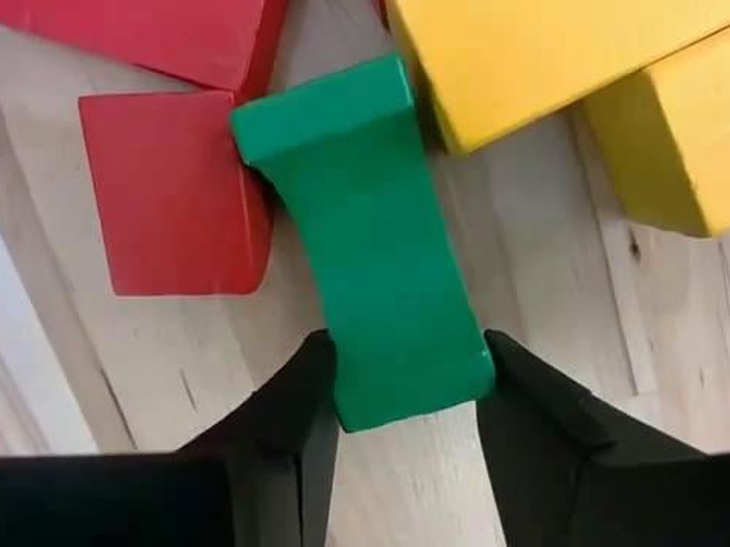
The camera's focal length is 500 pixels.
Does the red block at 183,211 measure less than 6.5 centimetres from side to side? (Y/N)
Y
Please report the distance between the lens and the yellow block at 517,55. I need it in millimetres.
About 75 millimetres
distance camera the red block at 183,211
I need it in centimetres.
About 9.6 centimetres
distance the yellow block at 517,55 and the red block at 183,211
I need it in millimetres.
About 66 millimetres
